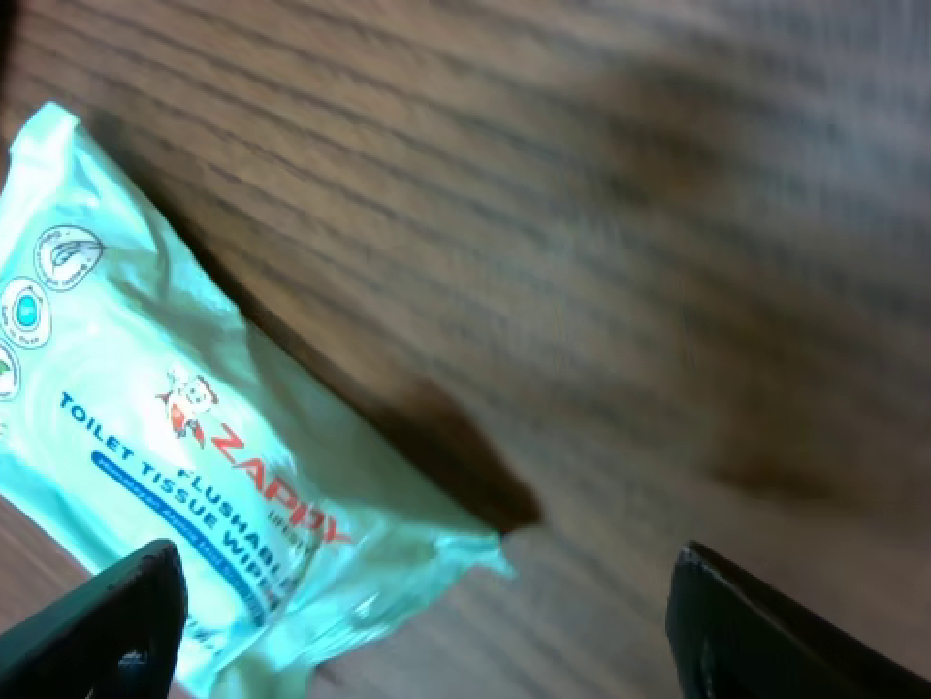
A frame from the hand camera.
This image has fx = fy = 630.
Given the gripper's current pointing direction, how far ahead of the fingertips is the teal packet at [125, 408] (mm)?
About 32 millimeters.

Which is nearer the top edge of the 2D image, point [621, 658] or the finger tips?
The finger tips.

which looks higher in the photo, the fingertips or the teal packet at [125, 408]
The teal packet at [125, 408].

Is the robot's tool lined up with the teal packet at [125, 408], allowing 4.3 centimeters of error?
No.

